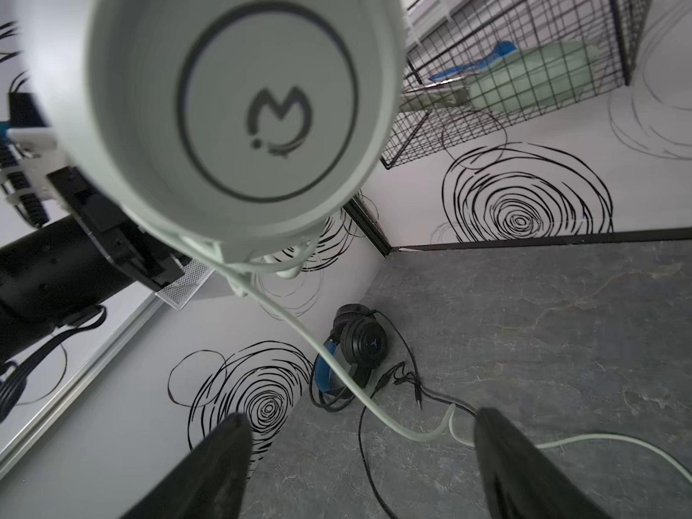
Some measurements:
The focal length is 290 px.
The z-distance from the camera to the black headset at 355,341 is 57 cm.
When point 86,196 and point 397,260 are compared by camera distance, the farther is point 397,260.
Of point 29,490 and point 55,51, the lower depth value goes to point 55,51.
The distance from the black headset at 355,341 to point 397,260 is 33 cm.
